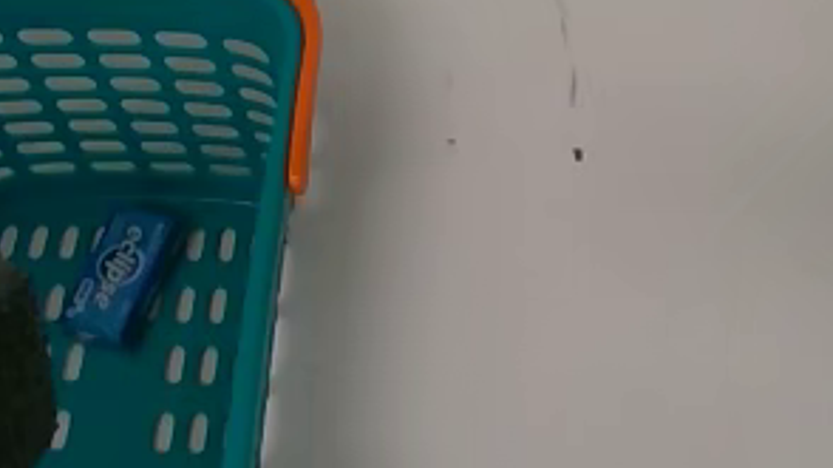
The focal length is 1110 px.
1. Determine the length of the blue box. A rough figure will do.
Estimated 8 cm.
